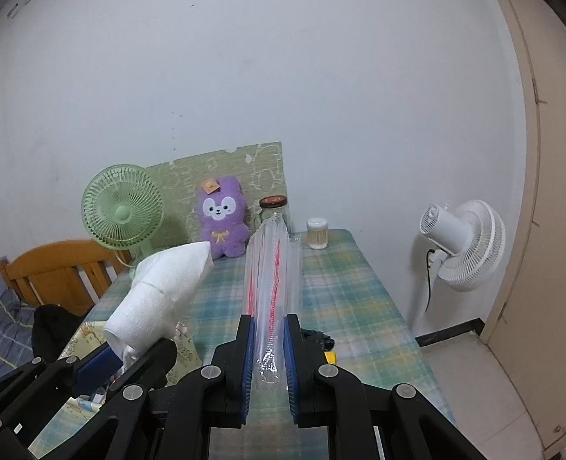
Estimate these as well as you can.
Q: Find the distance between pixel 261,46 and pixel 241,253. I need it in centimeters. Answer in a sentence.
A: The real-world distance between pixel 261,46 and pixel 241,253 is approximately 59.3 cm.
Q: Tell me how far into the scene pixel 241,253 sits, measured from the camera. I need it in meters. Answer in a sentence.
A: The distance between the lens and pixel 241,253 is 0.680 m.
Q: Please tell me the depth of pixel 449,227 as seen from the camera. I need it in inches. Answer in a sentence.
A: In this image, the depth of pixel 449,227 is roughly 23.4 in.
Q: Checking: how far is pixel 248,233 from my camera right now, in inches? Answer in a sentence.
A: Relative to the camera, pixel 248,233 sits at a depth of 27.4 in.
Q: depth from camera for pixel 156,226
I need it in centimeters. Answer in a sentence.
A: Along the camera's viewing axis, pixel 156,226 is 58.1 cm out.
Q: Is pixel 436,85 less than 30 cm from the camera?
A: No.
